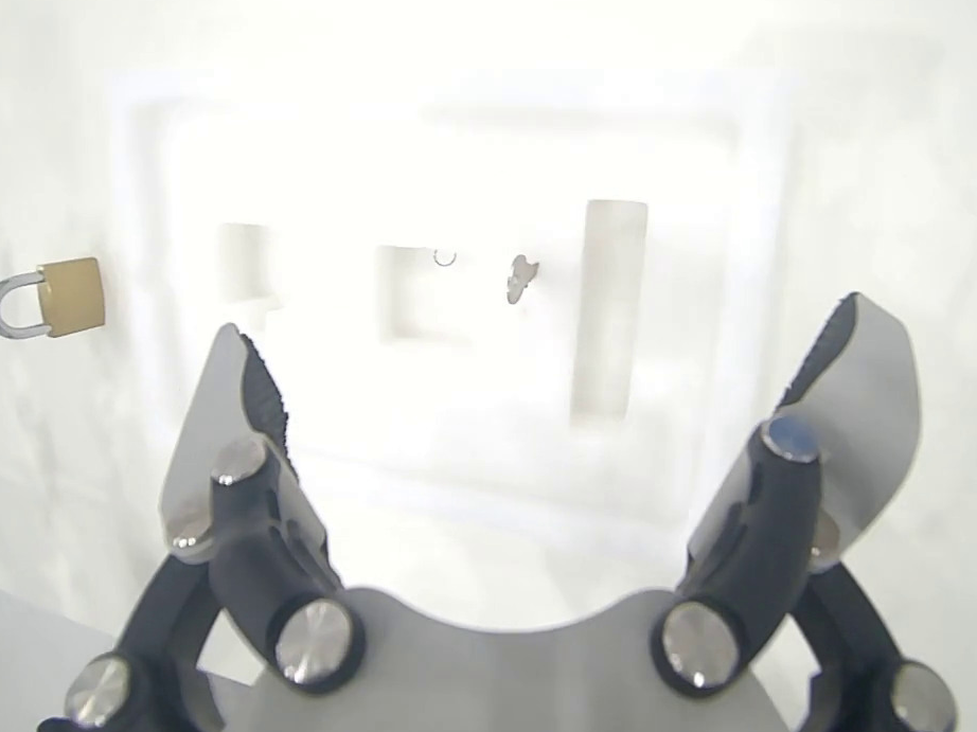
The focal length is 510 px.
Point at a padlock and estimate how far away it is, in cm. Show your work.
Location: (69, 286)
Edges: (37, 267), (49, 336)
Size in the image = sqrt((49 - 37)**2 + (336 - 267)**2) = 70 px
Real size ~ 4.1 cm
Depth = focal length * real size / size in the image = 510 * 4.1 / 70 = 29.9 cm
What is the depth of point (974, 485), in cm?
21.2
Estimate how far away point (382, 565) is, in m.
0.306
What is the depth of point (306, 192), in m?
0.229
